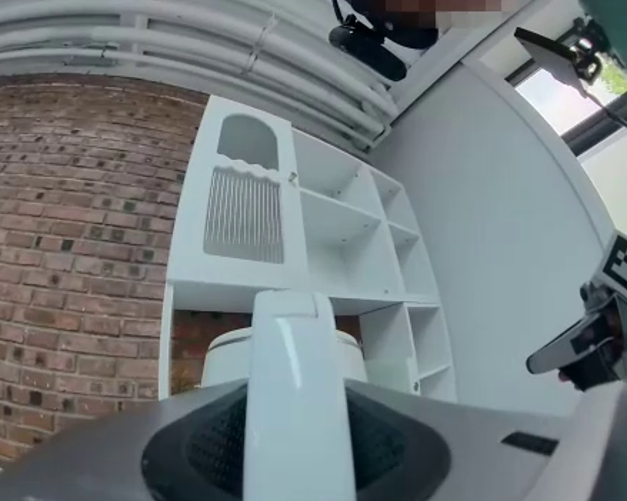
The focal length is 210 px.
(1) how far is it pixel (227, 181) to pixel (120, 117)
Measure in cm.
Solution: 90
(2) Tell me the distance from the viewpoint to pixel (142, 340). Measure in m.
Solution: 0.49
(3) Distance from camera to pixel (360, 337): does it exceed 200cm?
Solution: No.
